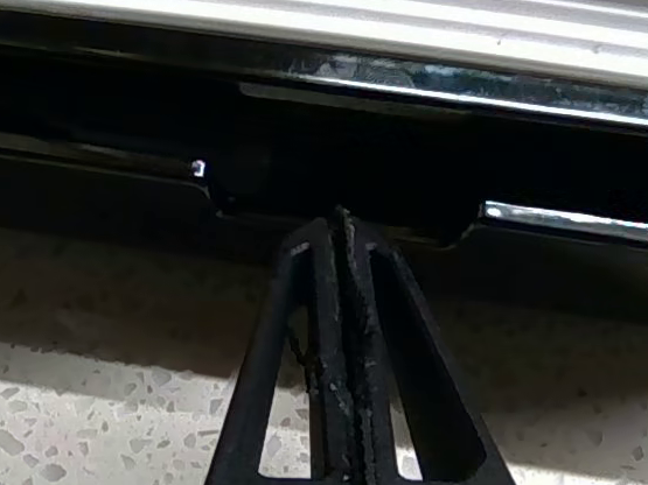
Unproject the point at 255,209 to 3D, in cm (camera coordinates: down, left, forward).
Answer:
(-0.6, 1.3, 13.5)

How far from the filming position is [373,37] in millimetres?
120

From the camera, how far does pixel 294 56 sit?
0.119 m

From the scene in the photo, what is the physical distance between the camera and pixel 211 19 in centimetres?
12.0

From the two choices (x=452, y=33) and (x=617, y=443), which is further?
(x=617, y=443)

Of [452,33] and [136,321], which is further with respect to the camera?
[136,321]

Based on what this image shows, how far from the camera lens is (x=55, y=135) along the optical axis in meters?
0.125

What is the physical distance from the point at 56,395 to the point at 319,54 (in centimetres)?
9.0

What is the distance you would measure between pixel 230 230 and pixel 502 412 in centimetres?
6.9

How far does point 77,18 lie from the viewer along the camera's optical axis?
120 mm

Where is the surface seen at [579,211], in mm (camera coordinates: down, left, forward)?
(-5, -42, 130)

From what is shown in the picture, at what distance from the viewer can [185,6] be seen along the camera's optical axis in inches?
4.74

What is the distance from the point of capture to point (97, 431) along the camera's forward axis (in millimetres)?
154

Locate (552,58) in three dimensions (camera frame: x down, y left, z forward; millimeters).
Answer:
(-28, -34, 120)

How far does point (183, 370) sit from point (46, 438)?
0.032 metres

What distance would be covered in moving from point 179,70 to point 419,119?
38mm

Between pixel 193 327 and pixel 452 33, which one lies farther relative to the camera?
pixel 193 327

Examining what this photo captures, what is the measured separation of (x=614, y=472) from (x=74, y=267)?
12.2 centimetres

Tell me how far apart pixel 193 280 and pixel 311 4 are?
2.66 inches

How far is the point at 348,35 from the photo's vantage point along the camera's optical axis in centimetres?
12.0

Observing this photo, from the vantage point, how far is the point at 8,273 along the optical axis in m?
0.164
